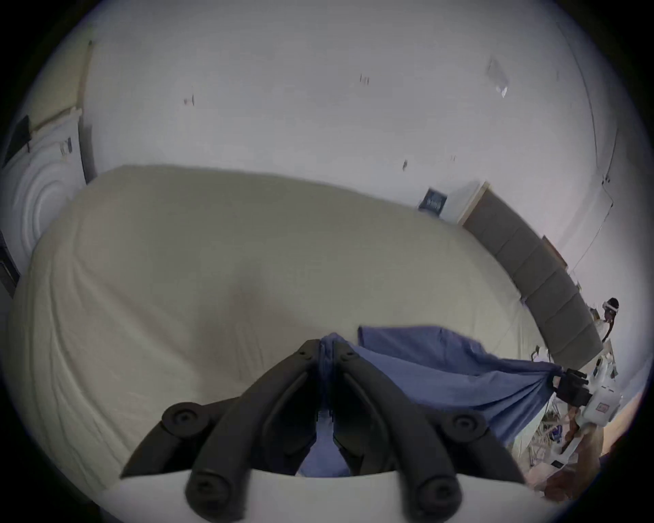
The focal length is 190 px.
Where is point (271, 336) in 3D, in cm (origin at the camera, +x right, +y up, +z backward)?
(-8.6, -11.3, -27.4)

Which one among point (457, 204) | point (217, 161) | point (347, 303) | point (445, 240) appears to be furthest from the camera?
point (457, 204)

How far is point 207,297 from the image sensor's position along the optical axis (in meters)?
0.28

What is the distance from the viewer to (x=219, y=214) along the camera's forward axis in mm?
437

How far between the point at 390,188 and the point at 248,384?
967 millimetres

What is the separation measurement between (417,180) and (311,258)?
0.80m

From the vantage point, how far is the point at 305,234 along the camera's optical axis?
0.48 metres

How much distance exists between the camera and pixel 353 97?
56.3cm

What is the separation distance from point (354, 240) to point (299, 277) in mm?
222

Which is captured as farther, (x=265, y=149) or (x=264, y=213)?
(x=265, y=149)

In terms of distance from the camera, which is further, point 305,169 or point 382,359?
point 305,169

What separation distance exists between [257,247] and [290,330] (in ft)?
0.65

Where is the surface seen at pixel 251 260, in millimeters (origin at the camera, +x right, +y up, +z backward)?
(-152, 4, -366)

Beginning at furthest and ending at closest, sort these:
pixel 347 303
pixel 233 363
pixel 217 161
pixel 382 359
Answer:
pixel 217 161, pixel 347 303, pixel 382 359, pixel 233 363

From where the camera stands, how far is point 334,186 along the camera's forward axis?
2.715 ft

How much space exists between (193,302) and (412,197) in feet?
3.48

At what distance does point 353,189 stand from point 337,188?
0.10m

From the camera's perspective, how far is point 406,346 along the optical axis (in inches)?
12.41

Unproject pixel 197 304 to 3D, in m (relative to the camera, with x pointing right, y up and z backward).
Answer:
(-0.211, -0.068, -0.263)

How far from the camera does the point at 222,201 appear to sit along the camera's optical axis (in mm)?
487

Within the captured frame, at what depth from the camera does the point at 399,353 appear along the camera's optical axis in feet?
0.99

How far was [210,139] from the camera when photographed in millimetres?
568

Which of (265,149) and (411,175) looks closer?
(265,149)
